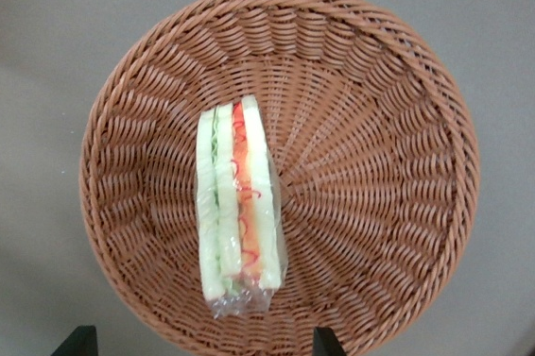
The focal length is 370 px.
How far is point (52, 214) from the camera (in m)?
0.352
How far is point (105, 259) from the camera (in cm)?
29.6
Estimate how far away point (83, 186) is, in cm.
28.4
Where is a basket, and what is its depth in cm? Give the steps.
Location: (374, 173)
Endpoints: (79, 178), (478, 178)
Size in the image = 478 - 79 = 399 px
Actual size ~ 28.8 cm
Distance from the camera = focal length * actual size / size in the image = 370 * 28.8 / 399 = 26.7 cm
